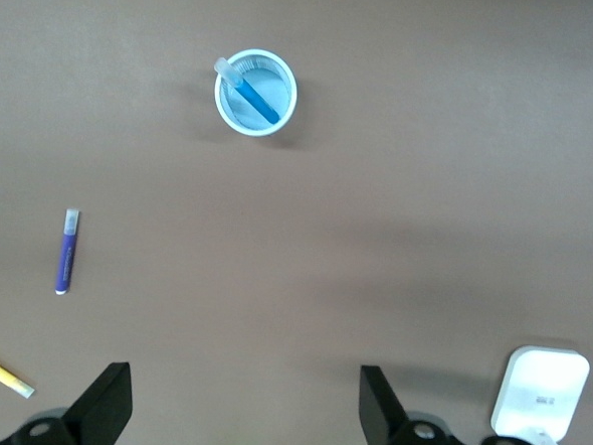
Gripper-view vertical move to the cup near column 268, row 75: Up.
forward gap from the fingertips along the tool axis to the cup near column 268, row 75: 36.6 centimeters.
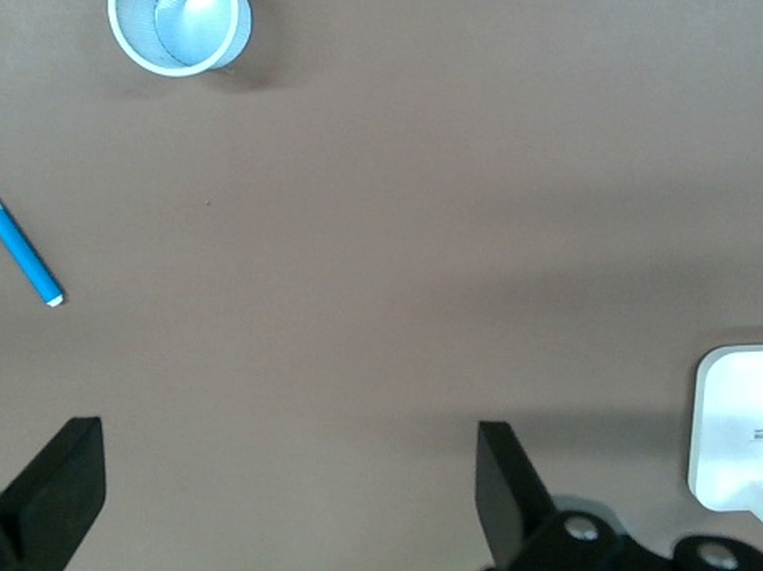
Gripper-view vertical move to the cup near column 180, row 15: Up.
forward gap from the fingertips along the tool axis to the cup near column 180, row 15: 37.8 centimeters.
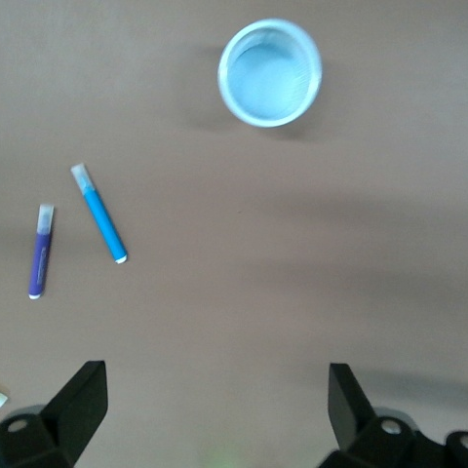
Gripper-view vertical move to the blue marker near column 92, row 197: Up.
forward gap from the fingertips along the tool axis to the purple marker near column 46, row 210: 31.8 centimeters.
